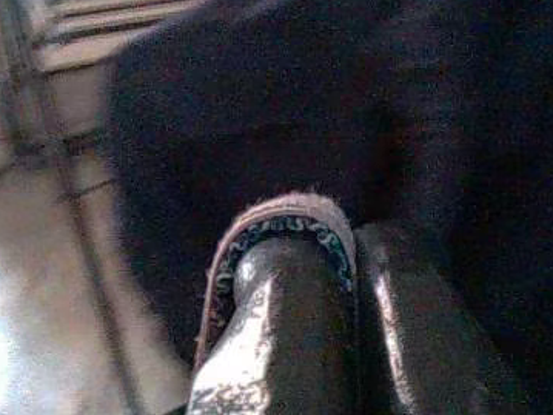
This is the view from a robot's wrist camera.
### In this picture, how far from the camera is the spot at pixel 262,236? (in millimeters)
Around 83 mm.

### Estimate the camera's range to the spot at pixel 122,384. (in millimeters)
Maybe 797 mm.

### Does the spot at pixel 136,380 appear closer to the camera than the spot at pixel 294,346 in this picture?
no

### Measure the straight-line distance from the spot at pixel 407,395 to the spot at pixel 294,346. (in millimeters)
About 12 mm.

### Please tell me the depth of the spot at pixel 487,364 as seen from the camera. (in millimeters)
The depth is 61 mm.

